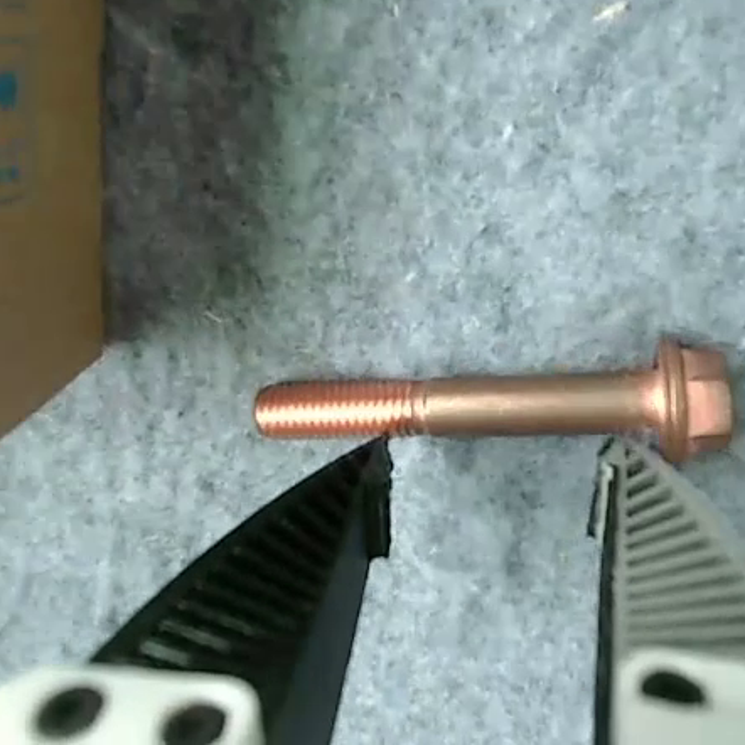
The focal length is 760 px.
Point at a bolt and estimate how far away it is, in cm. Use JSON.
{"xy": [489, 403], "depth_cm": 12.1}
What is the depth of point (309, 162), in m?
0.115
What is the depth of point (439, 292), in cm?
12.1
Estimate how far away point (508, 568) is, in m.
0.140
